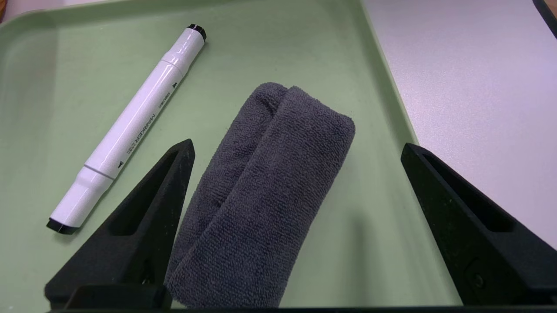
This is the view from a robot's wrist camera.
checking depth order, the marker seen at column 134, row 121 or the cloth seen at column 265, row 183 nearer the camera?
(A) the cloth
(B) the marker
A
